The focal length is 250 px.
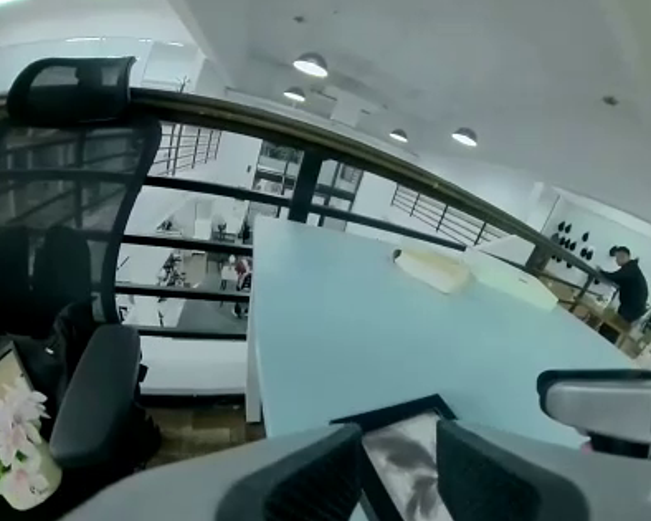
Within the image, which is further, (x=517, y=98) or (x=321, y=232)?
(x=517, y=98)

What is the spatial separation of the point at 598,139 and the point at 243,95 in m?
6.911

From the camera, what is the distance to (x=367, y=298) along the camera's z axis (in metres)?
0.375

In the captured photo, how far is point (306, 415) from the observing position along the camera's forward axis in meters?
0.168

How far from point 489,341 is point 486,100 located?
4.733 m

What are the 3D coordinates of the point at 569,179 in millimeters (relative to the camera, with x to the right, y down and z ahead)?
(3977, -1631, 2917)

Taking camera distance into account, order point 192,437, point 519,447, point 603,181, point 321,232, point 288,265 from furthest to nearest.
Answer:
point 603,181, point 192,437, point 321,232, point 288,265, point 519,447

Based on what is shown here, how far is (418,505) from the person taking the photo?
3.96 inches

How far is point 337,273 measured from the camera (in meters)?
0.436

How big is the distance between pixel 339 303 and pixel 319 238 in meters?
0.270

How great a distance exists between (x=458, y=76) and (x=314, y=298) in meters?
4.820

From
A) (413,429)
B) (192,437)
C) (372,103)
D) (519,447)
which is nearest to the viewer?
(519,447)

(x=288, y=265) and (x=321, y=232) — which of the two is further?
(x=321, y=232)

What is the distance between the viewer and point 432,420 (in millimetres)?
167

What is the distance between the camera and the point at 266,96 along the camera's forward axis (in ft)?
18.621

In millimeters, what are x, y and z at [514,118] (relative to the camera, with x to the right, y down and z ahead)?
(2880, -2531, 3124)

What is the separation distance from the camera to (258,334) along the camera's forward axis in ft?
0.815

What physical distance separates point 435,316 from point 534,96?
4.255 metres

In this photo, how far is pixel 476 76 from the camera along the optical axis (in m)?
3.068

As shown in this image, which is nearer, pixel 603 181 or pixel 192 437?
pixel 192 437

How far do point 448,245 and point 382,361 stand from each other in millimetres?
887

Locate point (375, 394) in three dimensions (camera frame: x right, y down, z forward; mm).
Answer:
(40, 119, 198)

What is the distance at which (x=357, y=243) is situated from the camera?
63.8cm
